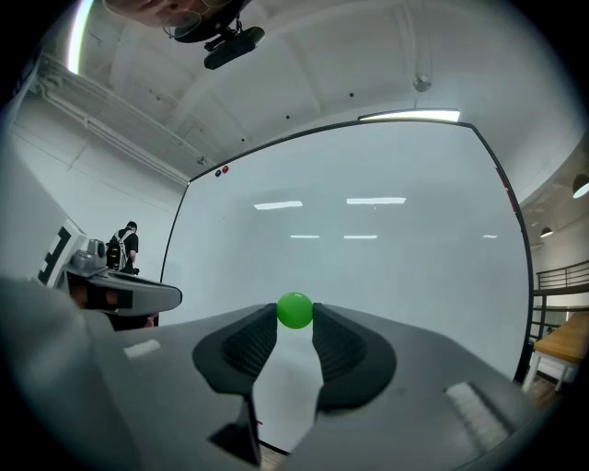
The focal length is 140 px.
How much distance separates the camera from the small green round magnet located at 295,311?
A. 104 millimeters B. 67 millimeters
A. 104 millimeters
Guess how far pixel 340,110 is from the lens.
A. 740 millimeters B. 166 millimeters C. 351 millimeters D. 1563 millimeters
D. 1563 millimeters
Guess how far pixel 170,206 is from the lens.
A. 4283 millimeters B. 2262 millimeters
B. 2262 millimeters
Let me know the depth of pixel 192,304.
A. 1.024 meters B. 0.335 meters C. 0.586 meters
B. 0.335 meters
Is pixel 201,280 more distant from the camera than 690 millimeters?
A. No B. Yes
A. No
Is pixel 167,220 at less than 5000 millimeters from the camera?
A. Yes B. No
A. Yes
